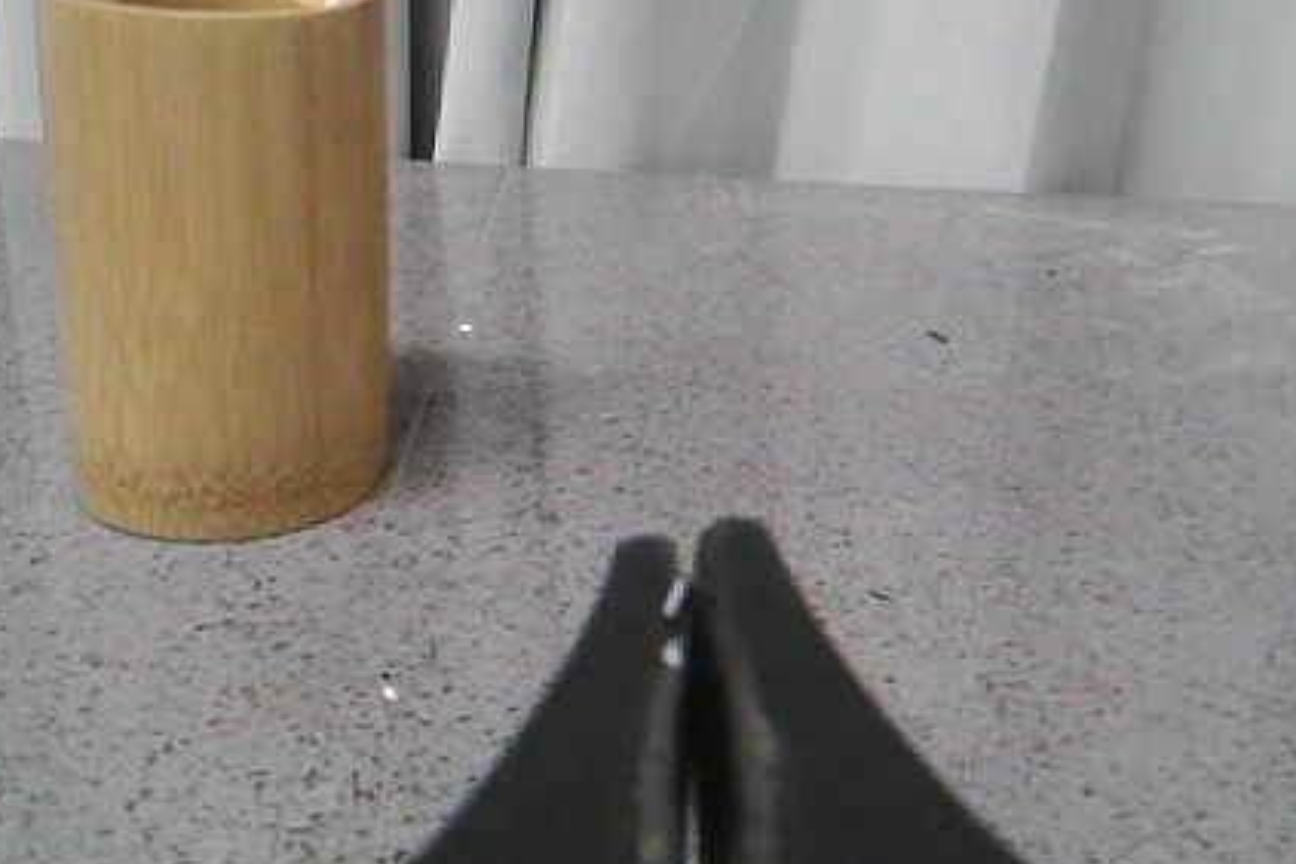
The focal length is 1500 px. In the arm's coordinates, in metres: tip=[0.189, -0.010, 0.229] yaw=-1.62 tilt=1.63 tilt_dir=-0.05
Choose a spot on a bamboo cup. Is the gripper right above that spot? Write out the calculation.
Bamboo cup: pixel (212, 96)
Going straight down, the gripper lands: below the image
Error right in the image ≈ -0.105 m
Error up in the image ≈ 0.214 m
Image right, in the arm's axes = (cos(yaw), sin(yaw)) = (cos(-1.62), sin(-1.62)) = (-0.049, -0.999)
Image up, in the arm's axes = (-sin(yaw), cos(yaw)) = (0.999, -0.049)
Move = error right * image right + error up * image up = -0.105 * (-0.049, -0.999) + 0.214 * (0.999, -0.049) = (0.219, 0.094) m
Goal = tip + move = (0.189, -0.010) + (0.219, 0.094) = (0.408, 0.084) m
Distance to move = sqrt(0.219^2 + 0.094^2) = 0.238 m
Lined up (within 0.02 m)? 0.238 >= 0.02, so no
